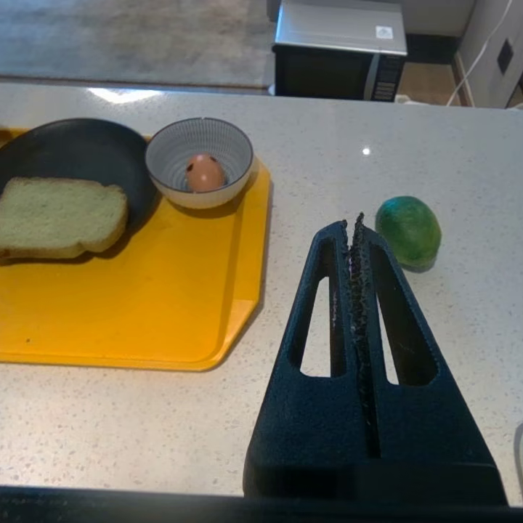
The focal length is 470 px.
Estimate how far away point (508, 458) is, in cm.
41.6
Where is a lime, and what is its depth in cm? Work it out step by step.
Position in the image: (409, 230)
Endpoints: (388, 199), (434, 262)
Size in the image = sqrt((434 - 388)**2 + (262 - 199)**2) = 78 px
True size ~ 8.2 cm
Depth = focal length * true size / size in the image = 470 * 8.2 / 78 = 49.4 cm
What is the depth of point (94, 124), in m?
0.57
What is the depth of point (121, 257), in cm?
50.2
